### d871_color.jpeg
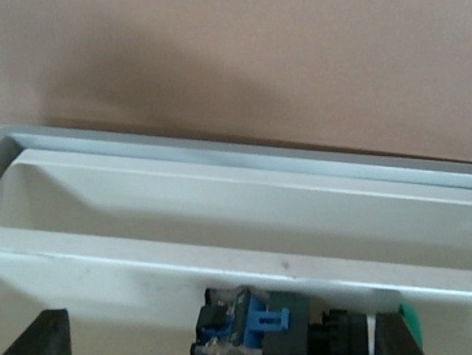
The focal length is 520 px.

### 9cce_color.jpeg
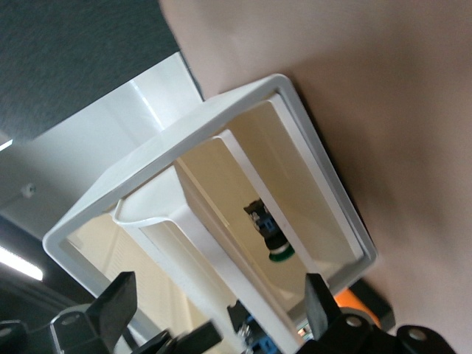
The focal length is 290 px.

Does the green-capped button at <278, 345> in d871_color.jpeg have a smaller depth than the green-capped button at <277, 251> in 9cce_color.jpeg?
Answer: Yes
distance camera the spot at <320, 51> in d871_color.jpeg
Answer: Approx. 23cm
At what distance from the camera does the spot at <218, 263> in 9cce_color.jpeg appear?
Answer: Approx. 18cm
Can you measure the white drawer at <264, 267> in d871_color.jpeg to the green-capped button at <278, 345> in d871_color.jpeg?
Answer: Approx. 3cm
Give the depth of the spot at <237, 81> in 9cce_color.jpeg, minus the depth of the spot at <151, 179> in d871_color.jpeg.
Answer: 22cm
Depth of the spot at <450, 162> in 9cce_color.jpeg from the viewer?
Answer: Approx. 19cm
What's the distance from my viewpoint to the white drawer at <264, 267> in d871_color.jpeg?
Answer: Approx. 19cm
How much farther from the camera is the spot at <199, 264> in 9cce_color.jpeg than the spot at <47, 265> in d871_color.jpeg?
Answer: 12cm
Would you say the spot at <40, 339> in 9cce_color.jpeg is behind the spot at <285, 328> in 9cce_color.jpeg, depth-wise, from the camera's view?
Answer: No
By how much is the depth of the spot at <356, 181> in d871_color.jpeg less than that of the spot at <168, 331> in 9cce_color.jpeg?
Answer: 7cm
